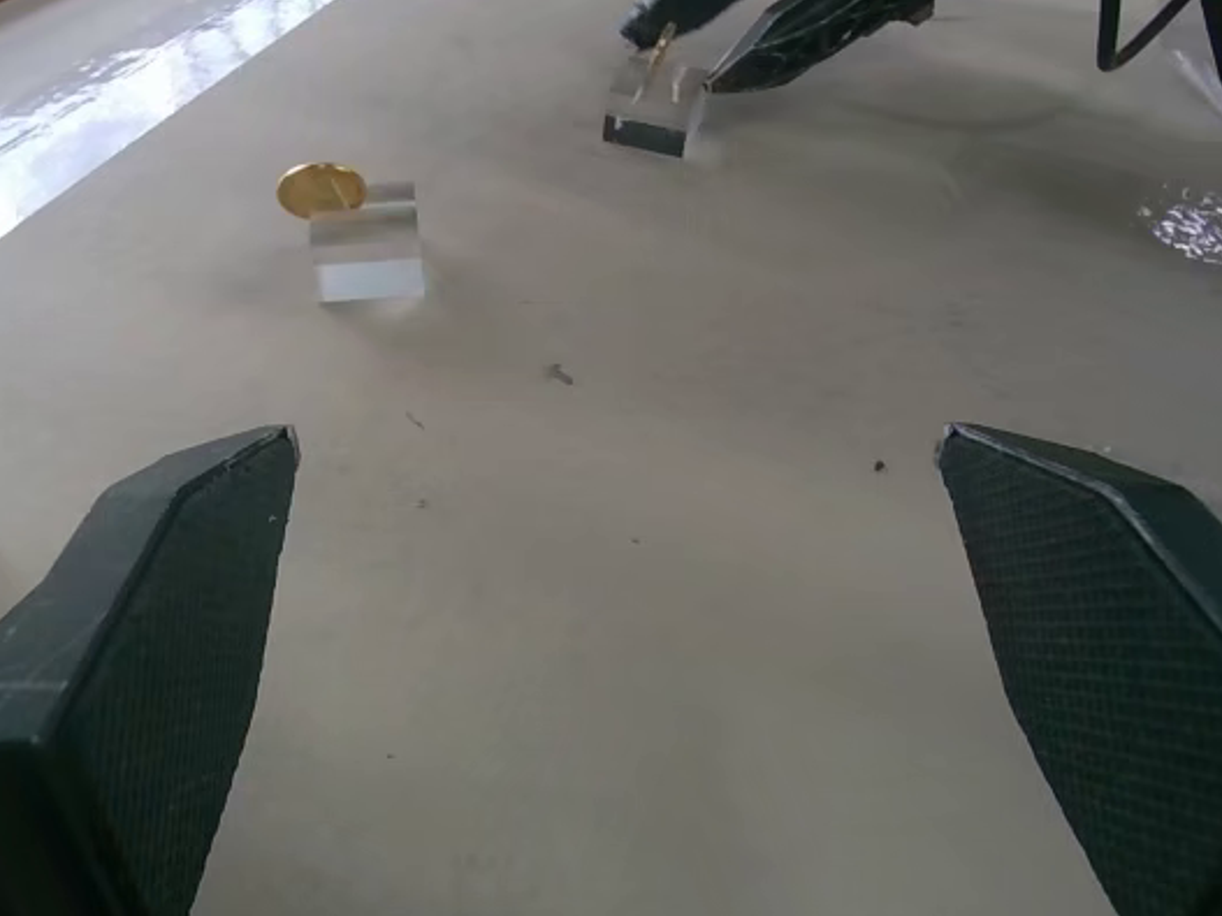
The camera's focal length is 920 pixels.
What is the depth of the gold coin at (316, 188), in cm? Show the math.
Physical span ≈ 2.4 cm
Edge pixels: (277, 196), (363, 180)
Apparent span = sqrt((363 - 277)^2 + (196 - 180)^2) = 87 px
Distance = focal length * physical span / apparent span = 920 * 2.4 / 87 = 25.4 cm
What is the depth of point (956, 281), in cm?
25.8
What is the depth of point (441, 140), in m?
0.300
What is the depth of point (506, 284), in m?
0.246
